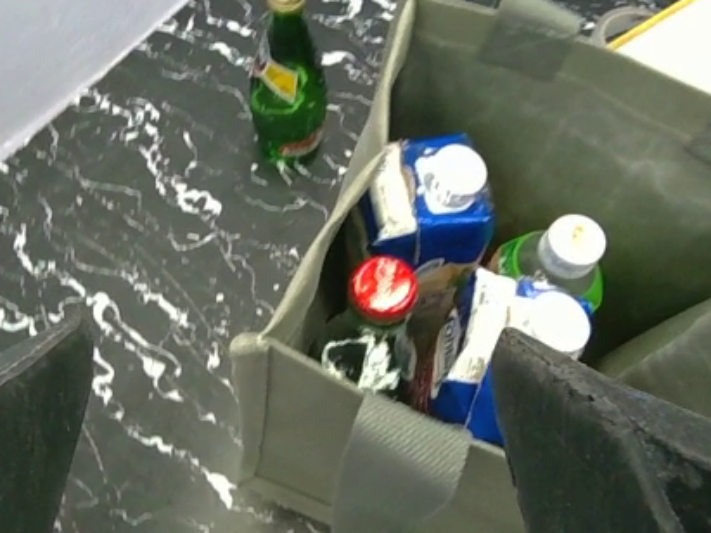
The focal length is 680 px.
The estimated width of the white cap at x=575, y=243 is 3.2 centimeters.
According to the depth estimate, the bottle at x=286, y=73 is 54.1 centimeters from the camera.
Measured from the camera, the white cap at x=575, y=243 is 35.4 centimeters away.
